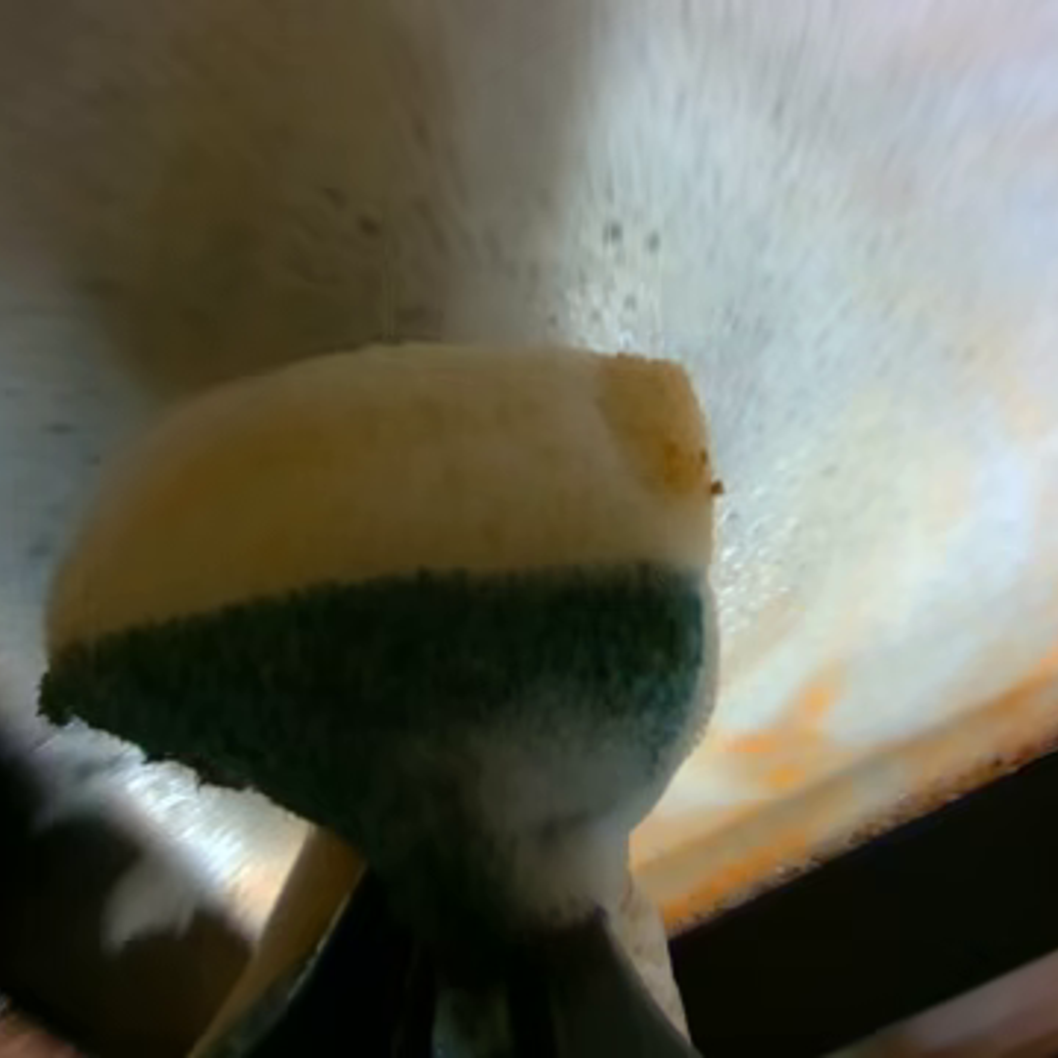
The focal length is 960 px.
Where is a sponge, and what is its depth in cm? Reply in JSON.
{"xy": [380, 612], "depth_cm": 7.4}
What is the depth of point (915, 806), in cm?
17.9
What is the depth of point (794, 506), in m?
0.135
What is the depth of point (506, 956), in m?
0.074
